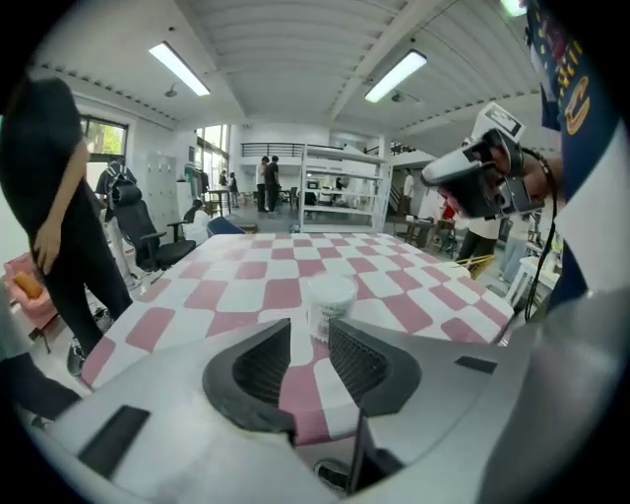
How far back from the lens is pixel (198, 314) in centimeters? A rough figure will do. Approx. 18 cm
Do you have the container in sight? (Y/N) Y
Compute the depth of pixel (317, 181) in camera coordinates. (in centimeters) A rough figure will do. Approx. 302 cm
